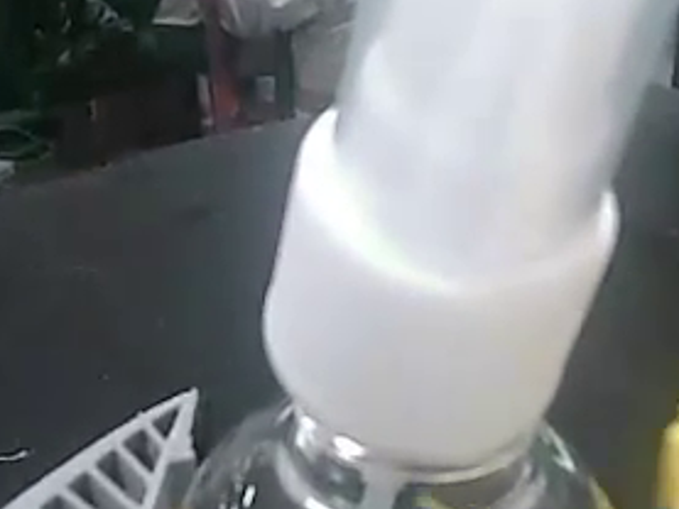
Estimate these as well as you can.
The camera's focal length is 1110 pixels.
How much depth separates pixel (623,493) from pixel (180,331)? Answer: Pixel (180,331) sits deeper in the scene than pixel (623,493), by 6.3 cm.
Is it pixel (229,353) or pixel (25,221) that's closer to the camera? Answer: The nearer to the camera, of pixel (229,353) and pixel (25,221), is pixel (229,353).
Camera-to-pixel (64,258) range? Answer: The depth of pixel (64,258) is 34.8 cm.
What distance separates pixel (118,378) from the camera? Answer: The estimated depth of pixel (118,378) from the camera is 28.9 cm.
